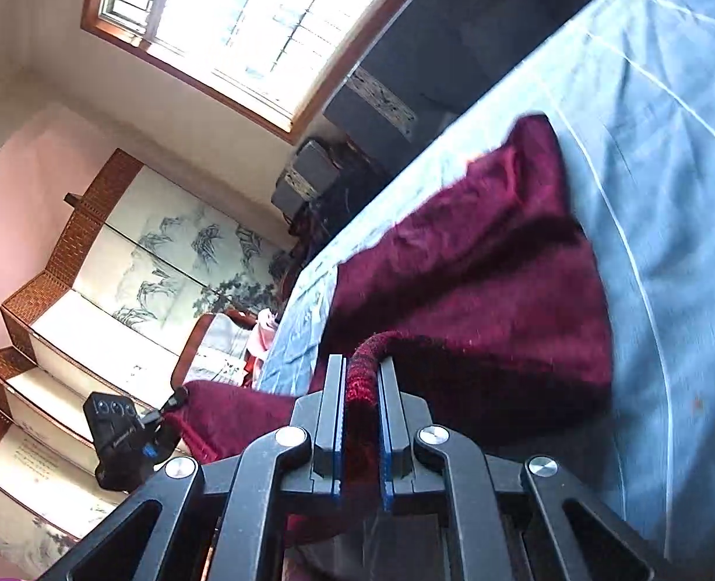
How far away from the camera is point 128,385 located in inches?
68.75

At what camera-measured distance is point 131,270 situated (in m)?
2.03

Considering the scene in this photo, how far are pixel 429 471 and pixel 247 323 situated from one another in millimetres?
1972

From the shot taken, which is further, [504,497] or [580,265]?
[580,265]

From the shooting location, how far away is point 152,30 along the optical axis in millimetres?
1491

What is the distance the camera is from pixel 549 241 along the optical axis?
0.27m

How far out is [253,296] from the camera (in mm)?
2393

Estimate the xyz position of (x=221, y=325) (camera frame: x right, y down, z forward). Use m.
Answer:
(-0.763, 0.201, 1.903)

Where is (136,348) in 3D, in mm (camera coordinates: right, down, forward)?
(-1413, 384, 1965)

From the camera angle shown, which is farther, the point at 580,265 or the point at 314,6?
the point at 314,6

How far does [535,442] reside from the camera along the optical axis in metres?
0.21

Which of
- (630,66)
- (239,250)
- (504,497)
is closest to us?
(504,497)

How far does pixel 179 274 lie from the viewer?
7.145 feet

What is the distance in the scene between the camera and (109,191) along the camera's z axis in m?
1.98

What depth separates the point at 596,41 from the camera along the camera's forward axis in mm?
330

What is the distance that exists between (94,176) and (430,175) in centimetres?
253.7

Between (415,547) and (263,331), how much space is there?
65.44 inches

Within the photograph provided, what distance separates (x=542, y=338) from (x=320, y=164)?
69.18 inches

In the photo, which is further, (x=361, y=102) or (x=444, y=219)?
(x=361, y=102)

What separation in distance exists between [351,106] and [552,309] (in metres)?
1.53

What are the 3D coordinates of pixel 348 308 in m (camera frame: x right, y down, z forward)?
(-0.012, 0.026, 0.510)

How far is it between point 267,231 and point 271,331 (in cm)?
98.0

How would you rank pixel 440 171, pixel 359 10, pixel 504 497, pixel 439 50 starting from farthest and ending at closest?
pixel 359 10 > pixel 439 50 > pixel 440 171 > pixel 504 497
